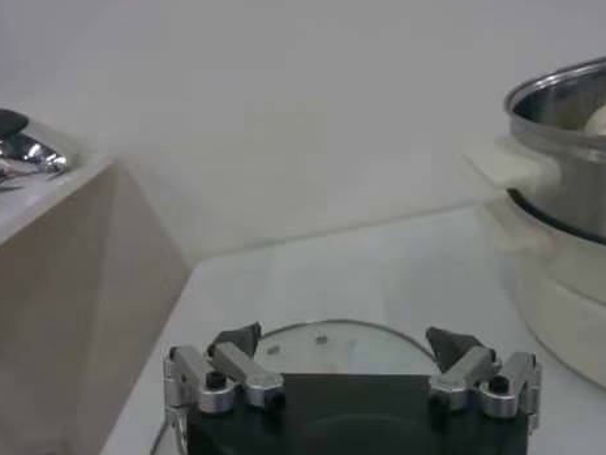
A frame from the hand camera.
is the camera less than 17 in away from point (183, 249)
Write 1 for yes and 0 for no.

0

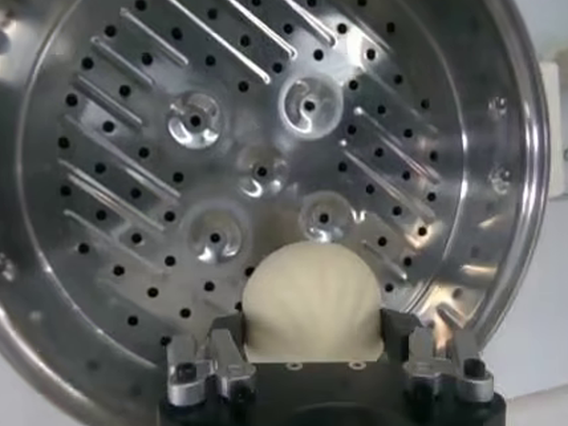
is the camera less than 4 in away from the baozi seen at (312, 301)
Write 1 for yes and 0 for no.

0

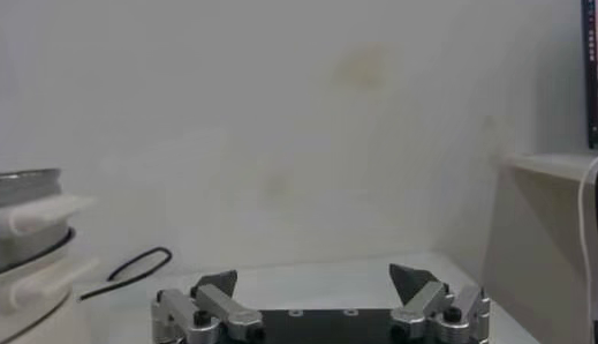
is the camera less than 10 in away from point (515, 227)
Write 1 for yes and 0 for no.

0

